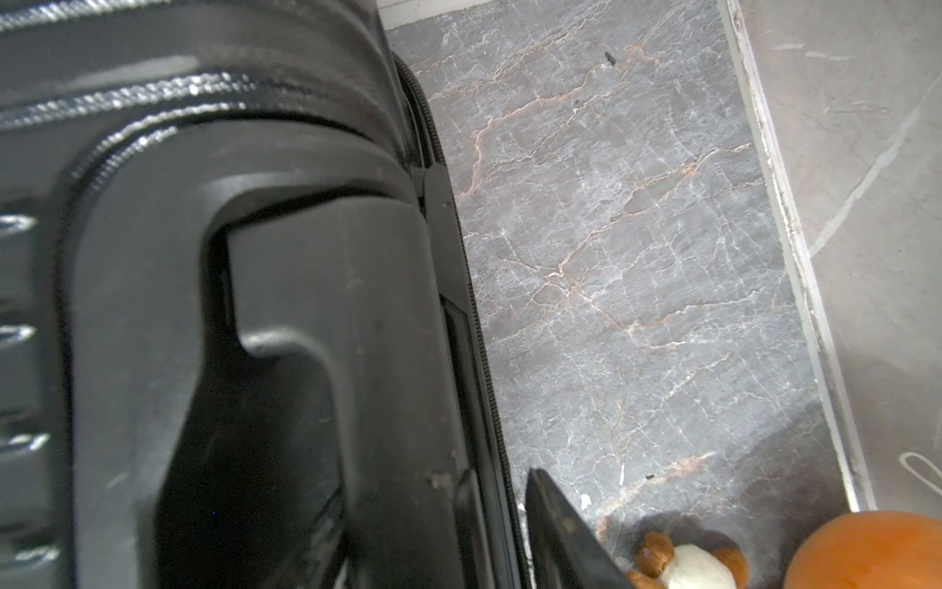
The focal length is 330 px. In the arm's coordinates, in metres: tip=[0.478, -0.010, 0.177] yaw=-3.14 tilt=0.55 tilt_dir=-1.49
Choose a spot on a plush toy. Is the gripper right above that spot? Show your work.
Plush toy: pixel (687, 560)
Spot straight below the gripper: (467, 384)
Offset right in the image ≈ 0.150 m
Offset up in the image ≈ -0.103 m
Image right, in the arm's axes = (cos(yaw), sin(yaw)) = (cos(-3.14), sin(-3.14)) = (-1.000, -0.002)
Image up, in the arm's axes = (-sin(yaw), cos(yaw)) = (0.002, -1.000)
Move = offset right * image right + offset up * image up = 0.150 * (-1.000, -0.002) + (-0.103) * (0.002, -1.000) = (-0.150, 0.103) m
Target = tip + move = (0.478, -0.010) + (-0.150, 0.103) = (0.328, 0.093) m
Length of the move = sqrt((-0.150)^2 + 0.103^2) = 0.182 m
Lined up (within 0.02 m)? 0.182 >= 0.02, so no
